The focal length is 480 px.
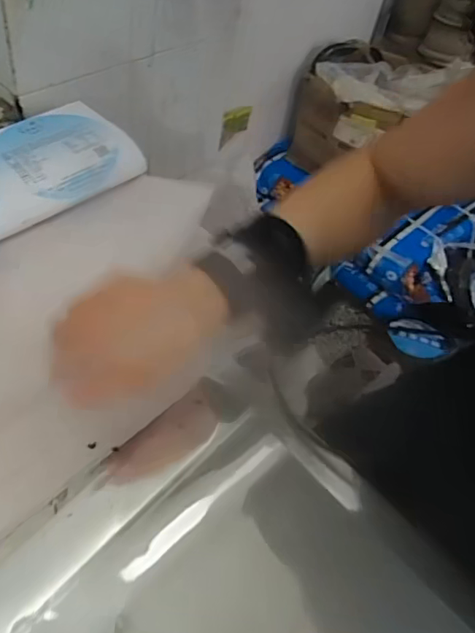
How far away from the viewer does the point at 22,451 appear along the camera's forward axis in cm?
40.0

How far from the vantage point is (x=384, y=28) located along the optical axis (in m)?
1.515

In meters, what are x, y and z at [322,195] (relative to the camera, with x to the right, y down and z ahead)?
(0.067, -0.107, 0.404)

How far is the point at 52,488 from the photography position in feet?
1.289

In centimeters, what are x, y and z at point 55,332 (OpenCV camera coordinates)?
(-15.4, 0.7, 39.2)

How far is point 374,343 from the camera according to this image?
142.0 cm

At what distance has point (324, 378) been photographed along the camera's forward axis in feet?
2.342

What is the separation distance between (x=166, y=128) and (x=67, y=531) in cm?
68.9

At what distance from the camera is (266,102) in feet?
4.325

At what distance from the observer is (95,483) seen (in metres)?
0.394

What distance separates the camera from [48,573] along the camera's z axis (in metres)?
0.354

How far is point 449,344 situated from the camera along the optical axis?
138.8cm

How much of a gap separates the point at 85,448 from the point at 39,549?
7.4cm

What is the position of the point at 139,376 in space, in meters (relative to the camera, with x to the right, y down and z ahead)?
(-0.085, 0.041, 0.408)
